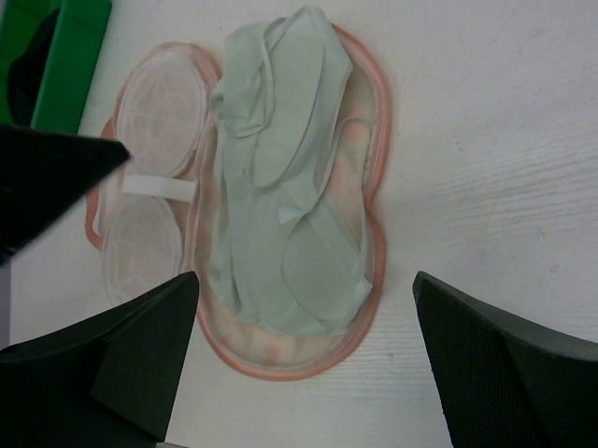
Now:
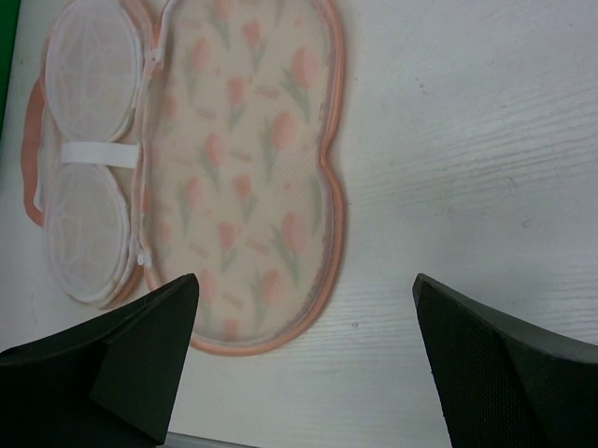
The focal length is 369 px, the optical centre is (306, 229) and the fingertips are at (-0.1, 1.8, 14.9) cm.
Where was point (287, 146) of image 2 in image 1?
[334, 190]
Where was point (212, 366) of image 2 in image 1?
[251, 389]
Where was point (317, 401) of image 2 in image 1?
[350, 427]
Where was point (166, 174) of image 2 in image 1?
[220, 208]
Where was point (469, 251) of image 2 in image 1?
[500, 292]
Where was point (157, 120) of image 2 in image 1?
[215, 162]
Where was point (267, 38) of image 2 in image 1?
[321, 98]
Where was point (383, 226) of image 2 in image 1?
[420, 266]
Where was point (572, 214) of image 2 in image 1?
[596, 263]
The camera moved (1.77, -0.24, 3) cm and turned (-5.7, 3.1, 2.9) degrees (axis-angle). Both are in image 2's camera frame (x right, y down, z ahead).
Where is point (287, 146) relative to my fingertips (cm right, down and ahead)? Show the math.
Match in image 1: (334, 190)
Lens distortion: small
Corrected for the turn = (334, 190) rotated by (5.7, -3.1, -2.9) degrees = (311, 152)
Disparity in x = 311 − 287 = 24 px
Pixels from centre = 311 − 306 = 5 px
Depth = (focal length × move right − pixels from centre × move ahead) / disparity = (369 × 1.77 − 5 × 3) / 24 = (653.13 − 15) / 24 = 638.13 / 24 = 26.6 cm
Right of the camera = (x − centre x) × depth / focal length = (287 − 306) × 26.6 / 369 = -1.4 cm
Down from the camera = (y − centre y) × depth / focal length = (146 − 229) × 26.6 / 369 = -6.0 cm
From the fingertips = (right, down, depth) − fingertips = (-1.4, -6.0, 26.6) − (-0.1, 1.8, 14.9) = (-1.3, -7.8, 11.7) cm
Is that point where the fingertips would close? no
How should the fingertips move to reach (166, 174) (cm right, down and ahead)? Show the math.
Match in image 1: (220, 208)
Lens distortion: small
Corrected for the turn = (220, 208) rotated by (5.7, -3.1, -2.9) degrees = (196, 175)
Disparity in x = 196 − 166 = 30 px
Pixels from centre = 196 − 306 = -110 px
Depth = (focal length × move right − pixels from centre × move ahead) / disparity = (369 × 1.77 − (-110) × 3) / 30 = (653.13 − (-330)) / 30 = 983.13 / 30 = 32.8 cm
Right of the camera = (x − centre x) × depth / focal length = (166 − 306) × 32.8 / 369 = -12.4 cm
Down from the camera = (y − centre y) × depth / focal length = (174 − 229) × 32.8 / 369 = -4.9 cm
From the fingertips = (right, down, depth) − fingertips = (-12.4, -4.9, 32.8) − (-0.1, 1.8, 14.9) = (-12.3, -6.7, 17.9) cm
Is that point where the fingertips would close? no
